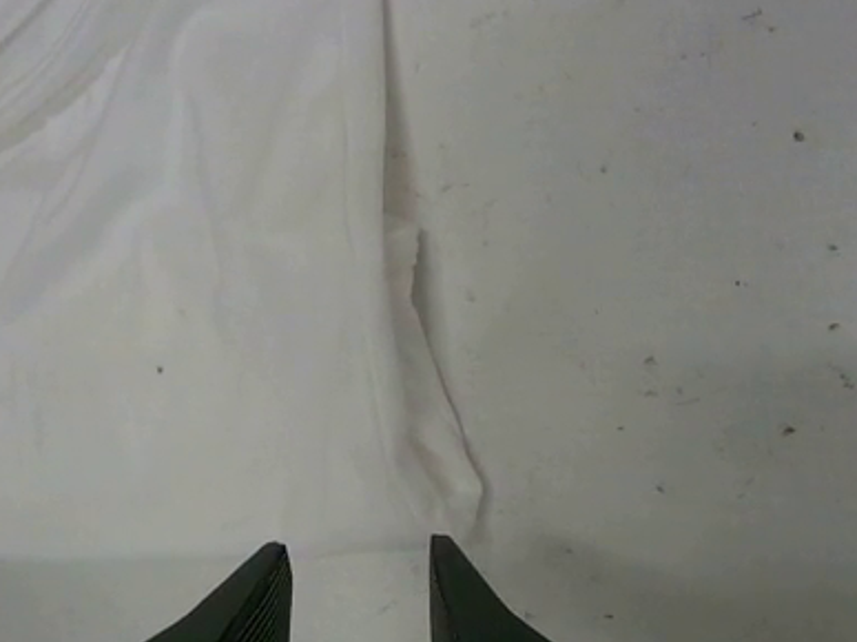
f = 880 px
The white cloth seen at (149, 339): still ahead of the fingertips after they advance 20 cm in the direction they face?
=> No.
Is the gripper to the left of the white cloth seen at (149, 339) in the image?
=> No.
